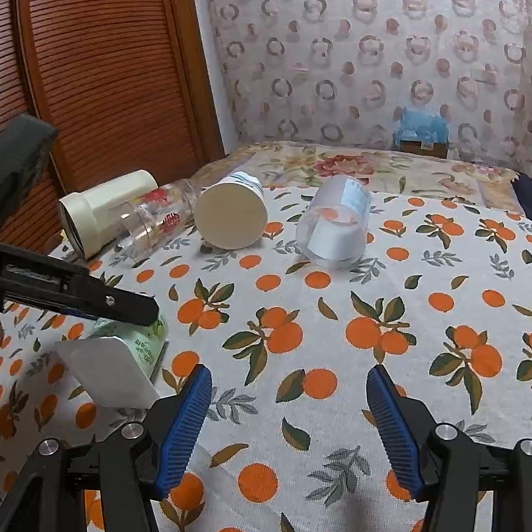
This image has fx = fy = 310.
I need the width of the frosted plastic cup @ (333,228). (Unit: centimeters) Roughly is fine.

5 cm.

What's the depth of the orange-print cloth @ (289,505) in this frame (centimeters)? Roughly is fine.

13 cm.

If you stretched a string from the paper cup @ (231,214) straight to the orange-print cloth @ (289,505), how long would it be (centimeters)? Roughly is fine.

24 cm.

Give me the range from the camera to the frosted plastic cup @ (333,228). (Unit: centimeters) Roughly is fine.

24 cm.

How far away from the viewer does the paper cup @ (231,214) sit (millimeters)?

281 mm.

